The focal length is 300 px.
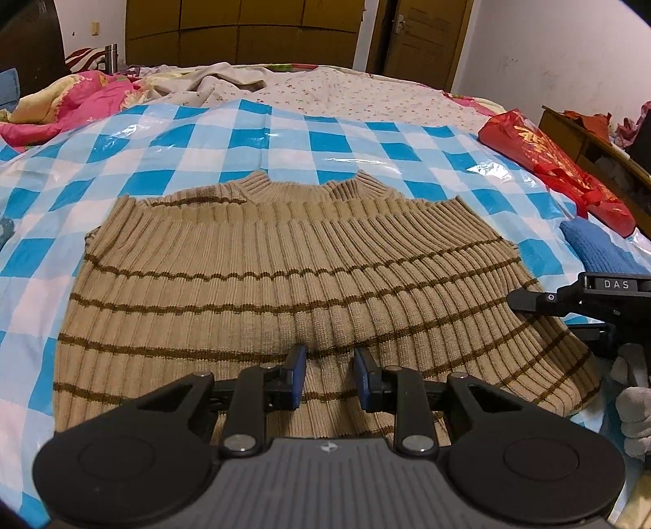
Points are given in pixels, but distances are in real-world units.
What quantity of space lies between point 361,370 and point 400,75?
2782 millimetres

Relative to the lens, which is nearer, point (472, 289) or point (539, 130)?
point (472, 289)

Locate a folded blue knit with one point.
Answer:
(594, 248)

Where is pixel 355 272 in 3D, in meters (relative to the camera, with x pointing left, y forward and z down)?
(-0.017, 0.192, -0.006)

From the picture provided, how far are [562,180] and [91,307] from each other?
2.343ft

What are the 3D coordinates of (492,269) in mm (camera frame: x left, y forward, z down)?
(-133, 220, -10)

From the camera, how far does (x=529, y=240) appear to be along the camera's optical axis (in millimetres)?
303

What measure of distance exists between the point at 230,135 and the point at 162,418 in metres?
0.39

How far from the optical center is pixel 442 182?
37.4 cm

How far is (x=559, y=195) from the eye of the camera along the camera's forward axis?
39.4cm

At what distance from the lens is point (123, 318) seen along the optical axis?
141mm

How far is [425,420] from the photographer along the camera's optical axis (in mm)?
69

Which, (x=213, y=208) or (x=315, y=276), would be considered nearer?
(x=315, y=276)

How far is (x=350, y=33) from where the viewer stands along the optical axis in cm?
154.5

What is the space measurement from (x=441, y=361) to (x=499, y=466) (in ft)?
0.38

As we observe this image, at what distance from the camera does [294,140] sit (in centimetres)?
37.6

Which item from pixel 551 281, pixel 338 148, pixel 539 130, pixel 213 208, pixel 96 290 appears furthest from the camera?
pixel 539 130

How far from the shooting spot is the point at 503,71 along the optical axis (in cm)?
170.6

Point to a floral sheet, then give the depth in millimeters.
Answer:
(346,93), 690 millimeters

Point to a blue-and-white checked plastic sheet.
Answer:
(203,138)

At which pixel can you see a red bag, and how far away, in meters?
[557, 171], 0.457 meters
